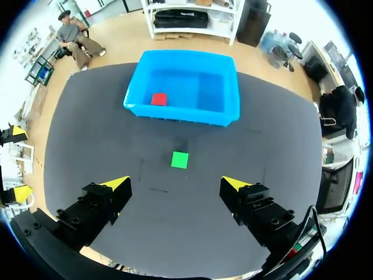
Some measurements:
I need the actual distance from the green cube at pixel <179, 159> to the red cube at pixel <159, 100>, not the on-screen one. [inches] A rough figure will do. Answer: 5 in
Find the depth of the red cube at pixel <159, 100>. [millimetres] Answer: 263 mm
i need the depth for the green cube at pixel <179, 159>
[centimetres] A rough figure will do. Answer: 24 cm
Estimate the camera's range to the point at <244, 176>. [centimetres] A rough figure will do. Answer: 25 cm
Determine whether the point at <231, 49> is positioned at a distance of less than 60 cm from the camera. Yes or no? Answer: No
